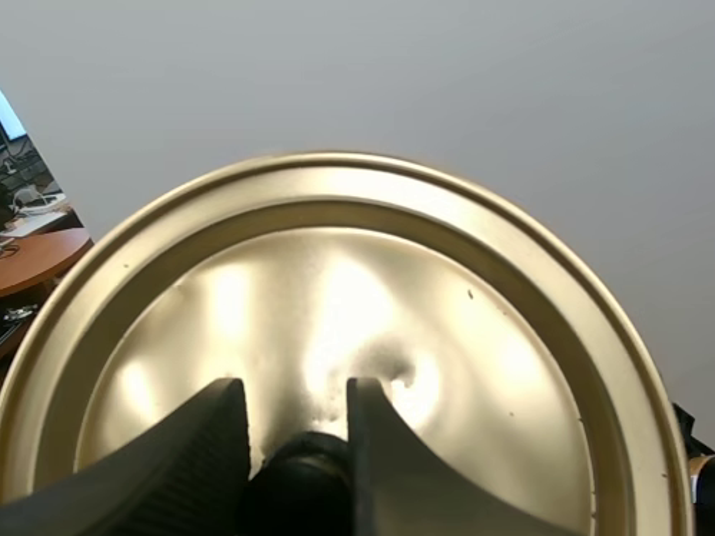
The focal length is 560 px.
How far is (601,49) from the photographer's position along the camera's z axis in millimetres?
409

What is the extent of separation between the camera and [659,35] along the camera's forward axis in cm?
39.6

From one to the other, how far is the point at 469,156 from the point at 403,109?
0.069 m

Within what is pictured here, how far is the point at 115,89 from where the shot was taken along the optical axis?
1.663 feet

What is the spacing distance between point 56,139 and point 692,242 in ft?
1.955

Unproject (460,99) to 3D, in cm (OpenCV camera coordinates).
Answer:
(8.3, -13.7, 44.9)

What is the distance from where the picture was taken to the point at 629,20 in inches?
15.58

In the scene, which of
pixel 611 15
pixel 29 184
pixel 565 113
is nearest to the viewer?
pixel 611 15

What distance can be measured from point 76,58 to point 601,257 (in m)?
0.504

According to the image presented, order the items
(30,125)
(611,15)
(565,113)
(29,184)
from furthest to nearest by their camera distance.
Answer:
(29,184) > (30,125) > (565,113) > (611,15)

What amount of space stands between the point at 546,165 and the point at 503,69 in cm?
8.8

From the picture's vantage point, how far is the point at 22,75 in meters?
0.515

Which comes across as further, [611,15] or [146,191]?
[146,191]

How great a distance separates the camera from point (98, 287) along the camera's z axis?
152 mm

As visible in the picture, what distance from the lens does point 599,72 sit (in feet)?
1.369

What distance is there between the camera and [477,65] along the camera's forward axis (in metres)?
0.433

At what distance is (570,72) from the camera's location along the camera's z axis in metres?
0.421

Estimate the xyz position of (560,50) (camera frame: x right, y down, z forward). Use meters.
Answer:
(0.153, -0.164, 0.415)

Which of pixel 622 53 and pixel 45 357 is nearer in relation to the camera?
pixel 45 357

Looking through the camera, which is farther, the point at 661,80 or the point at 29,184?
the point at 29,184

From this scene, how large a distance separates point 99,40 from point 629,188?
474 millimetres

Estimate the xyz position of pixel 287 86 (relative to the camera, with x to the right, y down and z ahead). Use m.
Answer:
(-0.060, -0.155, 0.474)

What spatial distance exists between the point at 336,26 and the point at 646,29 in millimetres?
231
